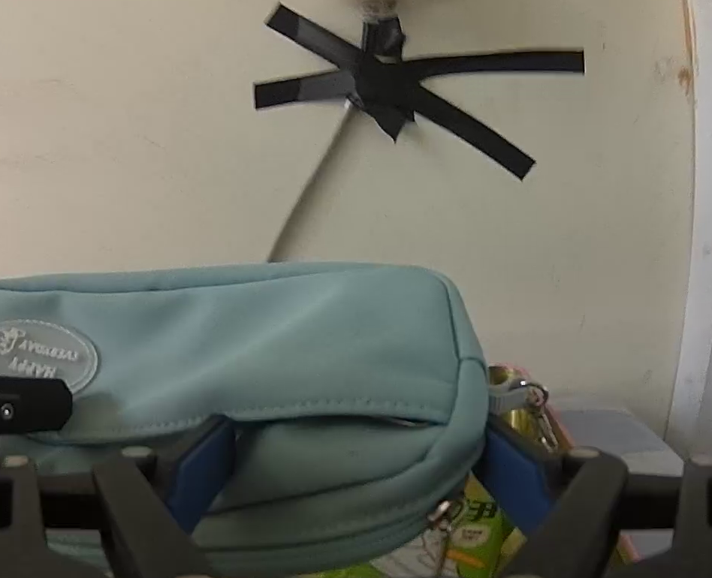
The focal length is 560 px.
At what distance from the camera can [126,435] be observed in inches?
5.77

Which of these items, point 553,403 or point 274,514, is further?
point 553,403

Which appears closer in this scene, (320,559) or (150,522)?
(150,522)

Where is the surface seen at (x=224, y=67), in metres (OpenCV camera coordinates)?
(-0.089, -0.150, 0.352)

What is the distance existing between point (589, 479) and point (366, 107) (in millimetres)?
317

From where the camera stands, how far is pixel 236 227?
38.1cm

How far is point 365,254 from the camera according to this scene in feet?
1.287

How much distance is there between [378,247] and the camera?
39.1 cm

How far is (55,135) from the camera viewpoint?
1.164ft

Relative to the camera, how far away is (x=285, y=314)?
0.162 meters

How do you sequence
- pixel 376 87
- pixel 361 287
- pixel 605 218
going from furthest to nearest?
pixel 605 218, pixel 376 87, pixel 361 287

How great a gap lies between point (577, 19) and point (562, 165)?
0.368 ft

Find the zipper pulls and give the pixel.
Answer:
[526, 402]

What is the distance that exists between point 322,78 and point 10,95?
0.777 feet

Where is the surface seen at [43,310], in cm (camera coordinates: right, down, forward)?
(-12.7, 0.8, 20.3)

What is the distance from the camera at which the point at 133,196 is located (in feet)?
1.217

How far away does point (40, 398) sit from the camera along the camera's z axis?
0.140m

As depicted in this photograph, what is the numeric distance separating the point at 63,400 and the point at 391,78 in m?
0.292
